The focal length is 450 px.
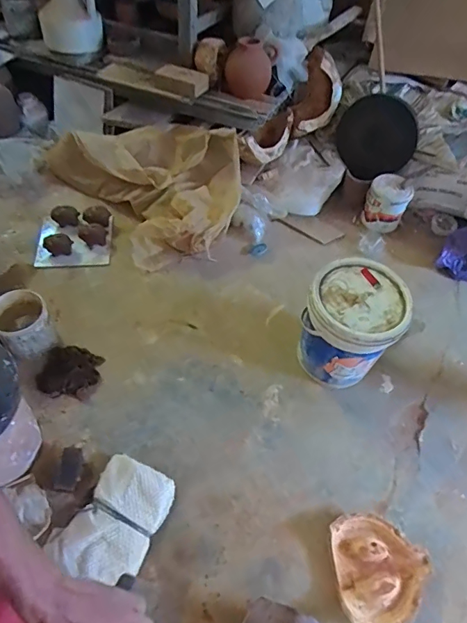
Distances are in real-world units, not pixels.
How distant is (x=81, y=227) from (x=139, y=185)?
28.9 cm

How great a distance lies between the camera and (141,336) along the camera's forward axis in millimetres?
1674

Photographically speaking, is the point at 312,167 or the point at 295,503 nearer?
the point at 295,503

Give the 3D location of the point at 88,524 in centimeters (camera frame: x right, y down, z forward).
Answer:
(-39.5, 58.0, 122.1)

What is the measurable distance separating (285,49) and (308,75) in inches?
5.87

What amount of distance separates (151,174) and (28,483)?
1.210 meters

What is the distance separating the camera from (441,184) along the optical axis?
71.90 inches

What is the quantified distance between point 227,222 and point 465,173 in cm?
98.3

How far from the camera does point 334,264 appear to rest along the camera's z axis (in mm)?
1358

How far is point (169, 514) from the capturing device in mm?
1273

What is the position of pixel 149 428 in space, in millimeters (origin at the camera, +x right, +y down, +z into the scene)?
(-265, 368, 1408)

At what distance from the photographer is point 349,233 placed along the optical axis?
1869 millimetres

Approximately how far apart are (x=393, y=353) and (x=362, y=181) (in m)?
0.746

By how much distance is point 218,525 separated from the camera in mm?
1272

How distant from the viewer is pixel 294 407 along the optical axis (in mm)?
1486

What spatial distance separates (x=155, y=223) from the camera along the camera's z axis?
1681mm

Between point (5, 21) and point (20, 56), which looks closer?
point (5, 21)

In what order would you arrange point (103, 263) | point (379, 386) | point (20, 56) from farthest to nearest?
1. point (20, 56)
2. point (103, 263)
3. point (379, 386)

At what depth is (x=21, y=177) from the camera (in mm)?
1871

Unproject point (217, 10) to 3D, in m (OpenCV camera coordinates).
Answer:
(-0.060, -1.102, 1.644)

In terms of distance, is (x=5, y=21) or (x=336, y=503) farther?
(x=5, y=21)

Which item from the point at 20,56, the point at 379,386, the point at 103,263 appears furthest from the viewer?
the point at 20,56

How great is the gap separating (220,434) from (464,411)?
31.97 inches
